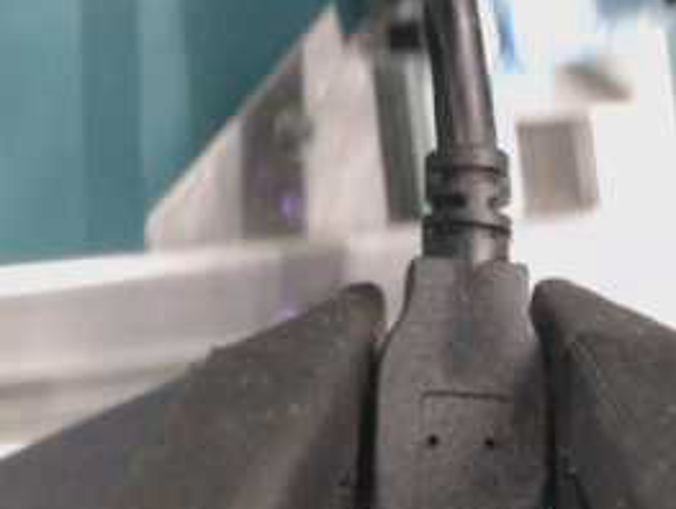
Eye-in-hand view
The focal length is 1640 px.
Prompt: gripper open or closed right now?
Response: Closed on a connector

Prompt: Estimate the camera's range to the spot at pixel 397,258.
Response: 0.173 metres

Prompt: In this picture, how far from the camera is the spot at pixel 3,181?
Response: 0.198 metres

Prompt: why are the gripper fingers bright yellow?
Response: They aren't yellow, the fingers are dark grey or black.

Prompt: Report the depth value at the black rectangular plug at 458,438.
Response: 0.130 metres

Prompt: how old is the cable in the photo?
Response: Can't tell its age from a photo.

